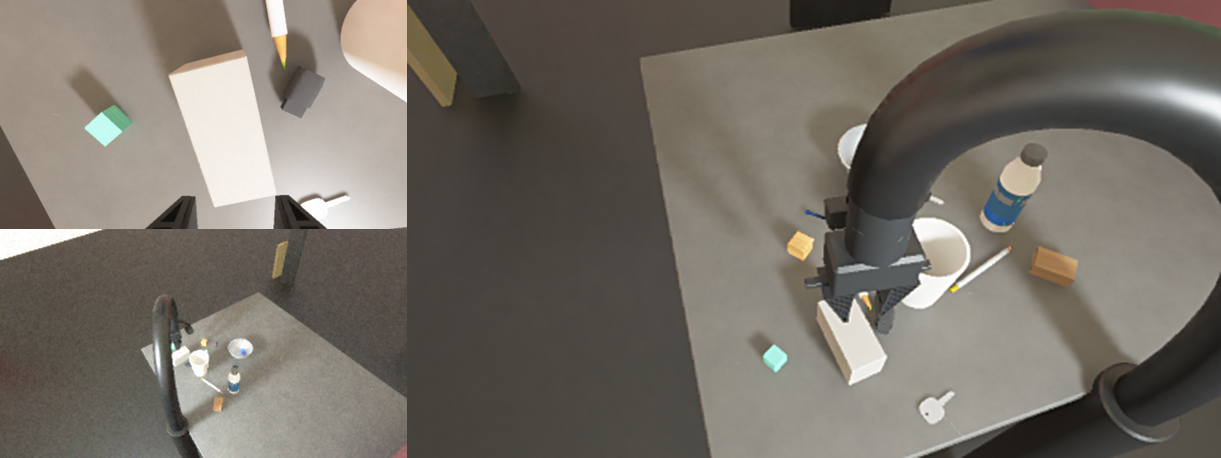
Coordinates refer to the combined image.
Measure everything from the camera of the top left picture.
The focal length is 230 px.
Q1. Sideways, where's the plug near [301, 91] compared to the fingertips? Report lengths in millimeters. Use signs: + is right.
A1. 47

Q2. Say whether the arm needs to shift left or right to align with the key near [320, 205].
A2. right

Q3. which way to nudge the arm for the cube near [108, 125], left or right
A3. left

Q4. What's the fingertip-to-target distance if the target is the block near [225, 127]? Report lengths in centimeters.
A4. 5.6

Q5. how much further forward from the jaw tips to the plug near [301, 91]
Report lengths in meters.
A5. 0.085

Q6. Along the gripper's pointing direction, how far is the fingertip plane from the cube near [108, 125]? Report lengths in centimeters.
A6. 8.4

